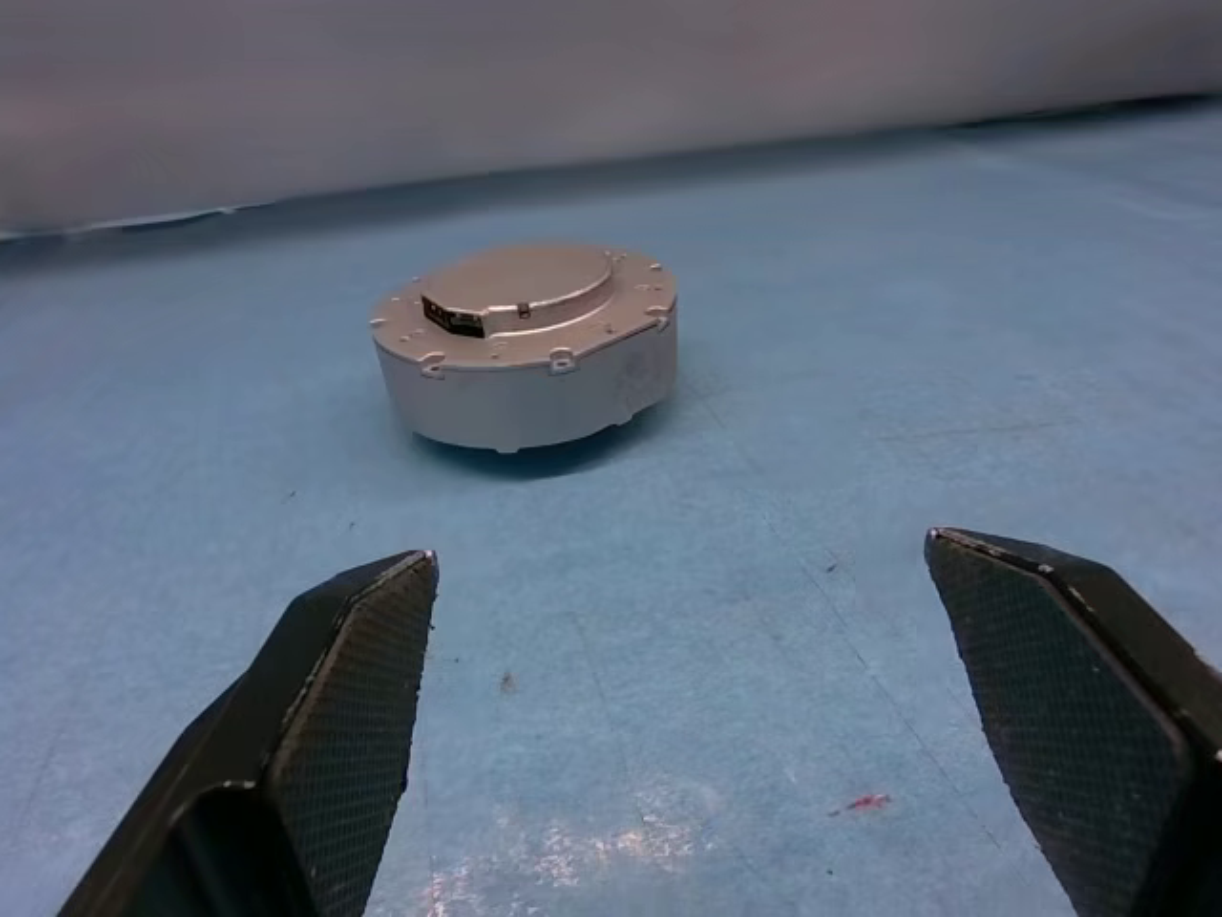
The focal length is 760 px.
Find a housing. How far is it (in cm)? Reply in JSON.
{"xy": [527, 381], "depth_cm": 22.6}
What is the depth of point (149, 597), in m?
0.20
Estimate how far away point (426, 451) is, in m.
0.25
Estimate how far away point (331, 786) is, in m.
0.07
